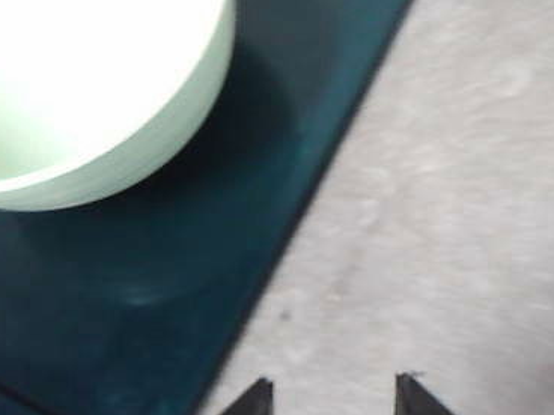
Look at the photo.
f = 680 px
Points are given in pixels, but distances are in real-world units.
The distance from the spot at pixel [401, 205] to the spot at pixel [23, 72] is 153 mm.
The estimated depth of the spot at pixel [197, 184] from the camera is 251 mm.
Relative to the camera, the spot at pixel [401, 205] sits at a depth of 233 mm.
